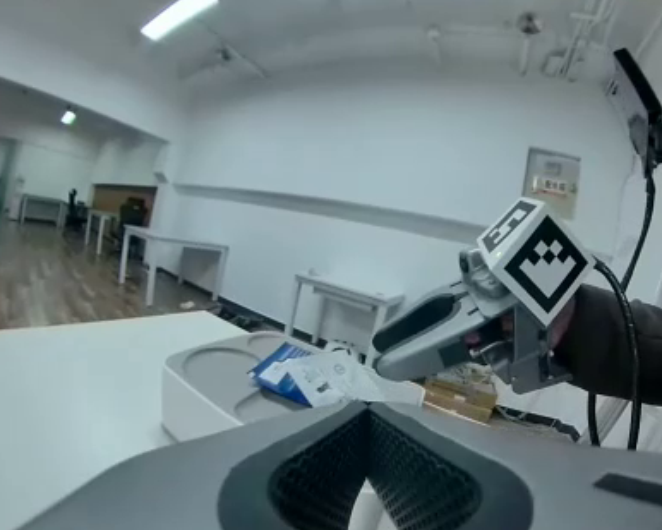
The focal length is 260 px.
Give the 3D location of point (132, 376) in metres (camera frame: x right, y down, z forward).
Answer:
(-0.291, 0.156, 0.318)

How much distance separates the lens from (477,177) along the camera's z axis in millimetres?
1862

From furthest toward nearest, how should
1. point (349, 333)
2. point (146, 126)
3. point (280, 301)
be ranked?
1. point (146, 126)
2. point (280, 301)
3. point (349, 333)

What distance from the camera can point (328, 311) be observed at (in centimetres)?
254.0

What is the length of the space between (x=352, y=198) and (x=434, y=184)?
2.487 feet

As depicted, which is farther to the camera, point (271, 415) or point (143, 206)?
point (143, 206)

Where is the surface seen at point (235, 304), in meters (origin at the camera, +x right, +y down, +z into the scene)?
(-1.174, 0.476, 3.126)

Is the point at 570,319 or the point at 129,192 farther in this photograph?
the point at 129,192

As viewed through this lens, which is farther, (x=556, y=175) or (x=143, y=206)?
(x=143, y=206)

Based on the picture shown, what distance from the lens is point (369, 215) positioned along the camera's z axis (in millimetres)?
2393

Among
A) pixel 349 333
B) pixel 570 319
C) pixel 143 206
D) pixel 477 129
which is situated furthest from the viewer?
pixel 143 206

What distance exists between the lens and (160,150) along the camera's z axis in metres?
3.785

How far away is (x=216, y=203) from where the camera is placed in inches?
133.28

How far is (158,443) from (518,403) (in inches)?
93.80

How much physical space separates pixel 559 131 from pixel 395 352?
2544mm

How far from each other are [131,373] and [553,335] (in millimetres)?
513

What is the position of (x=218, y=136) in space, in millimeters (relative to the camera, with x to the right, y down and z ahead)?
(-1595, -1786, 3360)

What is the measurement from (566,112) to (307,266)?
2.829 meters

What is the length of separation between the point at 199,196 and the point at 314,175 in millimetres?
1991

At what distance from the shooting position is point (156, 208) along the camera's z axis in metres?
3.977

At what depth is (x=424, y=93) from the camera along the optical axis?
6.834ft

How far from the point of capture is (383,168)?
225.0 centimetres

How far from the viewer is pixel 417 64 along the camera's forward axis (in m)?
2.112
